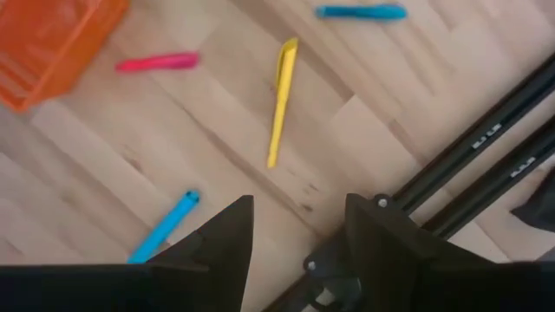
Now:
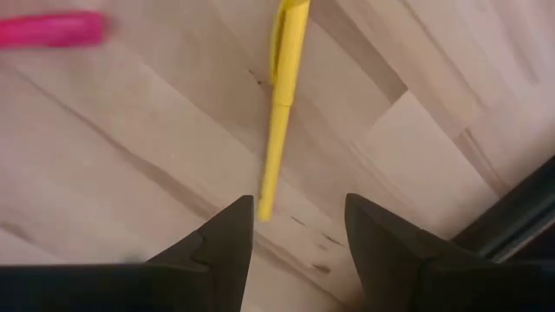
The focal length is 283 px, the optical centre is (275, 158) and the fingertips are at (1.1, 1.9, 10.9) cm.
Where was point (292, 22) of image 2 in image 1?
[287, 58]
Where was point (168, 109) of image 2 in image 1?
[224, 103]
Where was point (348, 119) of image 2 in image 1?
[320, 110]
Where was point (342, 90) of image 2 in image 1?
[316, 94]
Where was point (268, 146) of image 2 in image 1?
[274, 124]
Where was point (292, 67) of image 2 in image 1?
[287, 81]
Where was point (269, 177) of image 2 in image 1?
[273, 141]
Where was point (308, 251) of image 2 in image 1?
[297, 194]
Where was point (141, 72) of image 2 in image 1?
[213, 83]
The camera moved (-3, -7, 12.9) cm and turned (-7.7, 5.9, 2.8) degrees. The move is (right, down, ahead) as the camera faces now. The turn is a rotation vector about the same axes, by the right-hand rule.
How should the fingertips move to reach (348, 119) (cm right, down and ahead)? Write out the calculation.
In image 1: (320, 110)
Lens distortion: small
Corrected for the turn = (320, 110) rotated by (7.7, -5.9, -2.8) degrees = (288, 69)
Shift in x = 288 − 348 = -60 px
Pixels from centre = 288 − 275 = 13 px
Depth = (focal length × move right − pixels from centre × move ahead) ÷ shift = (283 × (-3) − 13 × 12.9) ÷ (-60) = (-849 − 167.7) ÷ (-60) = -1016.7 ÷ (-60) = 16.9 cm
Right of the camera = (x − centre x) × depth ÷ focal length = (348 − 275) × 16.9 ÷ 283 = 4.4 cm
Down from the camera = (y − centre y) × depth ÷ focal length = (119 − 158) × 16.9 ÷ 283 = -2.3 cm
Offset = (right, down, depth) − fingertips = (4.4, -2.3, 16.9) − (1.1, 1.9, 10.9) = (3.3, -4.2, 6.0) cm
Would closing now pinch that exact spot? no
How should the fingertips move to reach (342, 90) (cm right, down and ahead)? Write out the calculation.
In image 1: (316, 94)
Lens distortion: small
Corrected for the turn = (316, 94) rotated by (7.7, -5.9, -2.8) degrees = (283, 52)
Shift in x = 283 − 342 = -59 px
Pixels from centre = 283 − 275 = 8 px
Depth = (focal length × move right − pixels from centre × move ahead) ÷ shift = (283 × (-3) − 8 × 12.9) ÷ (-59) = (-849 − 103.2) ÷ (-59) = -952.2 ÷ (-59) = 16.1 cm
Right of the camera = (x − centre x) × depth ÷ focal length = (342 − 275) × 16.1 ÷ 283 = 3.8 cm
Down from the camera = (y − centre y) × depth ÷ focal length = (90 − 158) × 16.1 ÷ 283 = -3.9 cm
Offset = (right, down, depth) − fingertips = (3.8, -3.9, 16.1) − (1.1, 1.9, 10.9) = (2.7, -5.8, 5.2) cm
Would closing now pinch that exact spot? no
